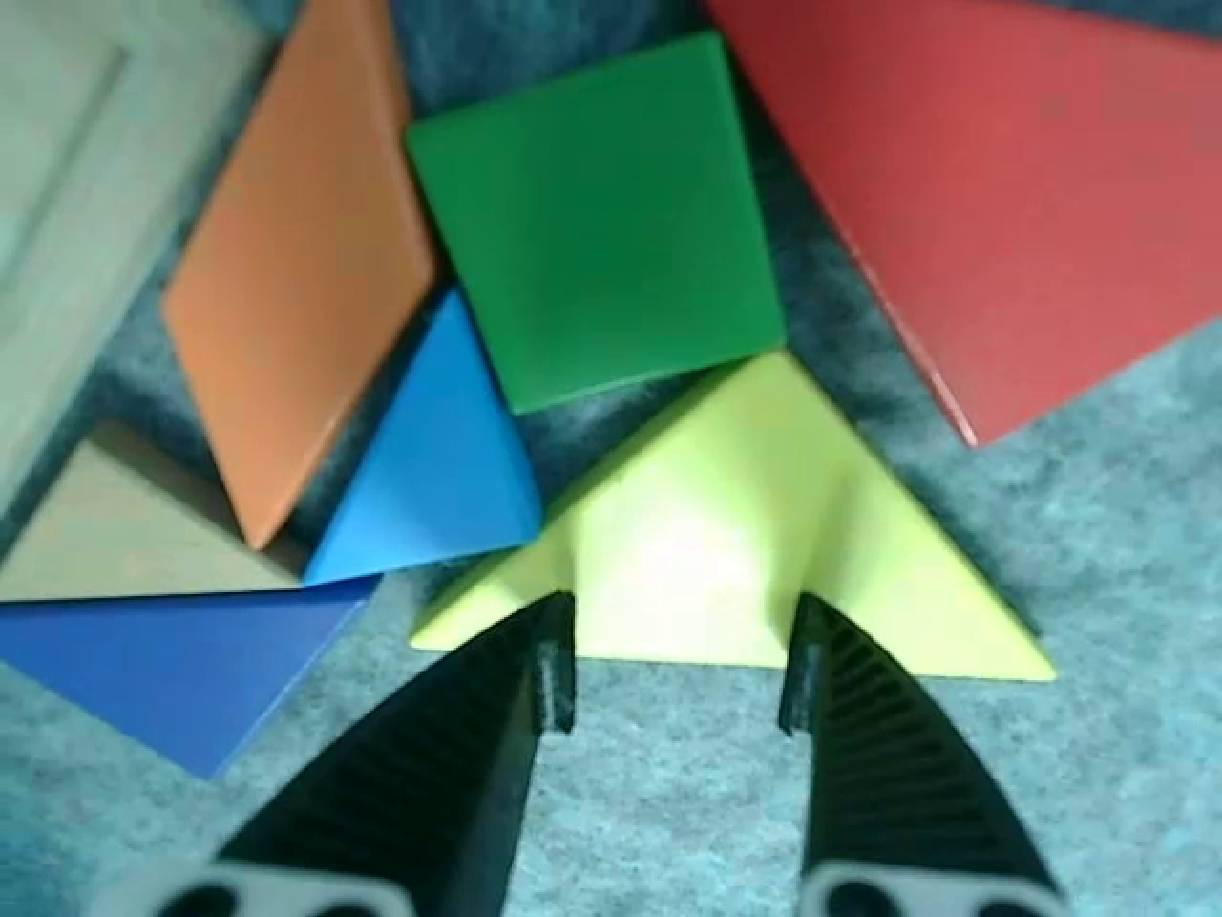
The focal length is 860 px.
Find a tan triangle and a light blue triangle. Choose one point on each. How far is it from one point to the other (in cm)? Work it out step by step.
Tan triangle: pixel (125, 524), depth ≈ 12.7 cm
Light blue triangle: pixel (443, 488), depth ≈ 12.0 cm
Gap in the image plane ≈ 4.8 cm
Depth gap = 12.7 − 12.0 = 0.7 cm
Total distance = √(gap in the image plane² + depth gap²) = √(4.8² + 0.7²) = 4.9 cm
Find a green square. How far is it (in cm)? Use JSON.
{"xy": [592, 195], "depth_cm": 9.2}
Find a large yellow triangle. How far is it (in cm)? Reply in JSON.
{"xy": [749, 497], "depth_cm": 12.2}
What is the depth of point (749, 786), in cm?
15.2
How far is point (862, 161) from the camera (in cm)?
9.1
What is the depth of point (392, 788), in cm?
8.6
